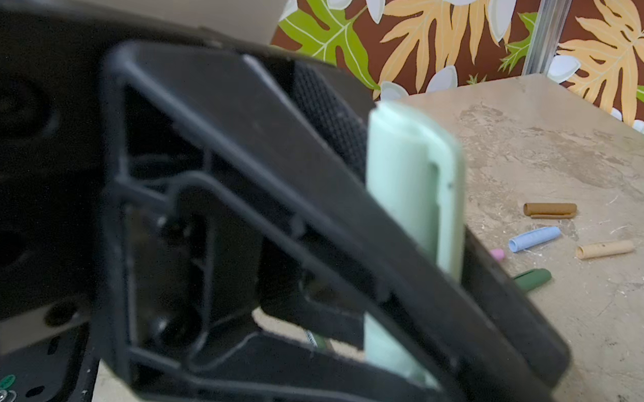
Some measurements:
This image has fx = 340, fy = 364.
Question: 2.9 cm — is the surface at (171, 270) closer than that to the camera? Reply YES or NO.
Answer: NO

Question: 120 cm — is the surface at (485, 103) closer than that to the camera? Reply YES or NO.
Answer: YES

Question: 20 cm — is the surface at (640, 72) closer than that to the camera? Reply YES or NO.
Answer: NO

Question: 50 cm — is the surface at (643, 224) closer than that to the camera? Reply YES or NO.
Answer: YES

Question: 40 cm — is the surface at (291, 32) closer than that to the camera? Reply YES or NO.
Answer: NO

